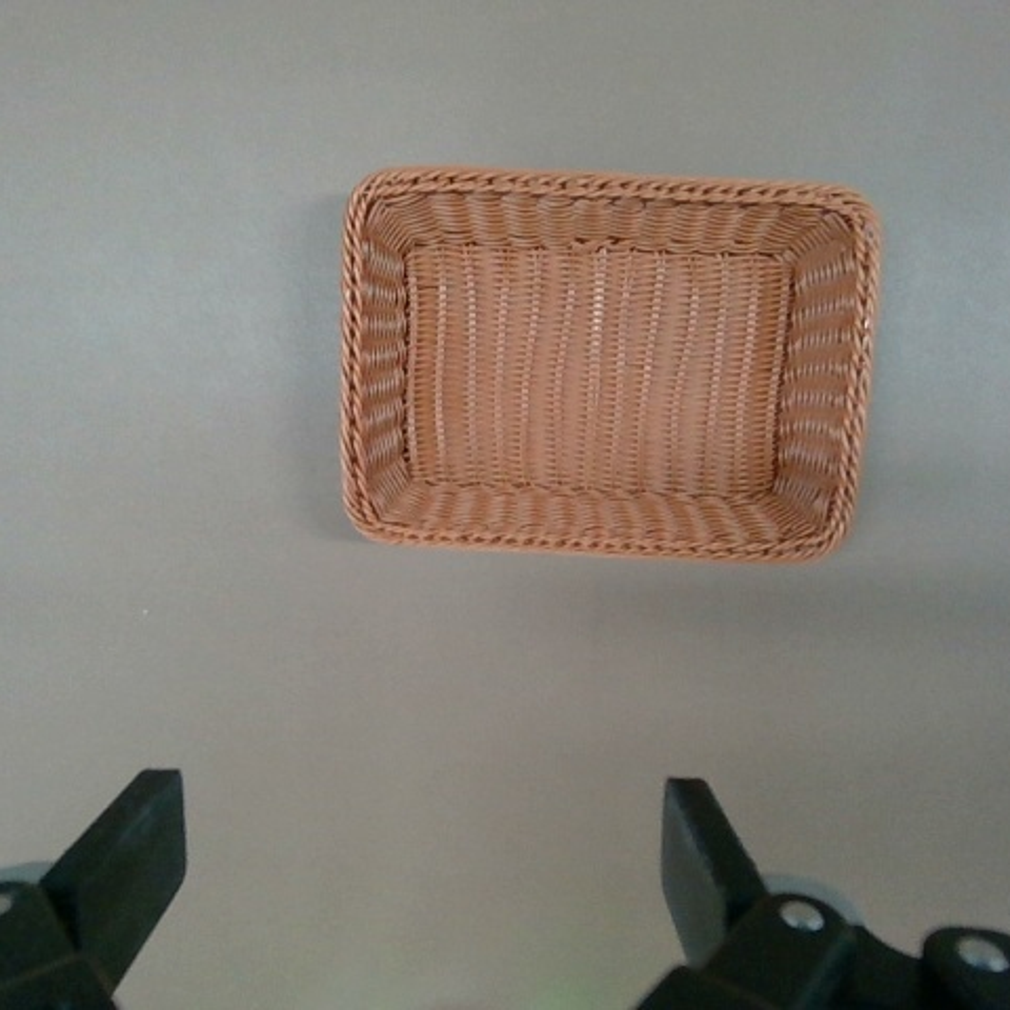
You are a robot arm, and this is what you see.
Can u tell how long the brown wicker basket is
Answer in metres. Digits only.
Answer:
0.343
Determine the physical width of the brown wicker basket. Answer in metres. Digits only.
Answer:
0.244
